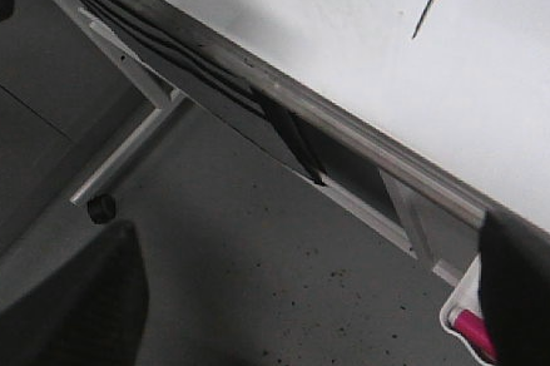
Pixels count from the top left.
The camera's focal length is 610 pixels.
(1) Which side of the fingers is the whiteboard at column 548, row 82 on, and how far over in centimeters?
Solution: right by 10.7 centimeters
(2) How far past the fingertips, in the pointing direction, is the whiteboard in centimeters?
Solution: approximately 15.4 centimeters
